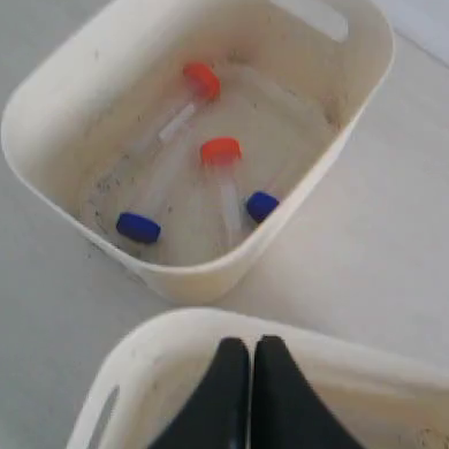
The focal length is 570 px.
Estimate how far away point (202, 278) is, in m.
0.330
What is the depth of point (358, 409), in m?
0.414
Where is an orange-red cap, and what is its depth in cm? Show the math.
Location: (200, 75)
Edge pixels: (190, 62), (215, 97)
Apparent size = √((215 - 190)² + (97 - 62)²) = 43 px
Physical size ≈ 3.6 cm
Depth = focal length × physical size / apparent size = 570 × 3.6 / 43 = 47.7 cm
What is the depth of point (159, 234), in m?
0.459
